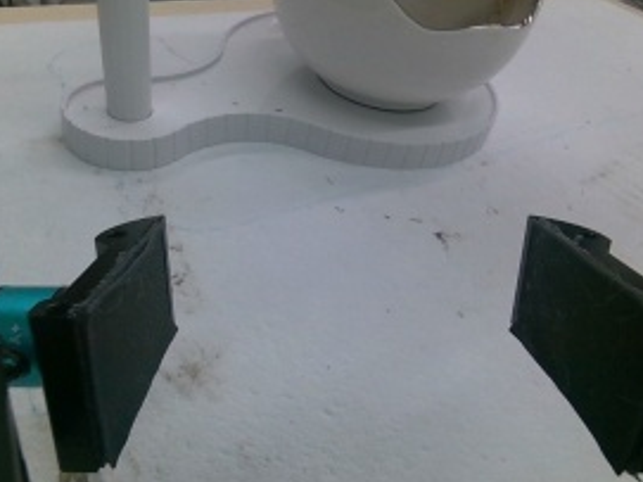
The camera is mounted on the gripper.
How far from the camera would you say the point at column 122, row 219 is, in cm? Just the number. 20.3
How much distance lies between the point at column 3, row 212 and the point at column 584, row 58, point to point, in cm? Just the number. 45.4
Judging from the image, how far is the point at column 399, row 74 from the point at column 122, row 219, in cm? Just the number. 14.0
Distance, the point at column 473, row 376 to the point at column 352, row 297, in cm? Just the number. 5.1
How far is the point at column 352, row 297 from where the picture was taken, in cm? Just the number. 19.7
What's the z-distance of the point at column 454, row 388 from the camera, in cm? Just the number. 17.7
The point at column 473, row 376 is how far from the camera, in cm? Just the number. 18.2
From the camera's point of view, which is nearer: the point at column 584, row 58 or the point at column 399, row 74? point at column 399, row 74
